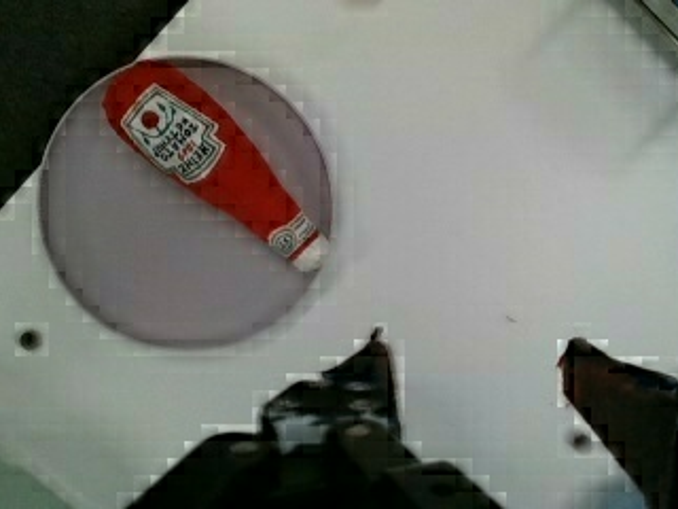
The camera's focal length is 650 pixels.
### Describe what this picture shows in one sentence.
A red Heinz ketchup bottle lies on a round greyish plate on a white surface, with dark gripper fingers at the bottom of the view.

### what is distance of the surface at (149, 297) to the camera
57.1 centimeters.

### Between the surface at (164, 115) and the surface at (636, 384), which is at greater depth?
The surface at (164, 115).

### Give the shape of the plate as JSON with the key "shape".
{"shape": "round"}

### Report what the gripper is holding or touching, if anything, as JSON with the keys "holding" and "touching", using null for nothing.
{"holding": null, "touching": null}

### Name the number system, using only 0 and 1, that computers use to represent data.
Binary

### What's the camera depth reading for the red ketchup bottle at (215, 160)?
53.5 centimeters.

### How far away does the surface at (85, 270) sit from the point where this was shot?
56.9 centimeters.

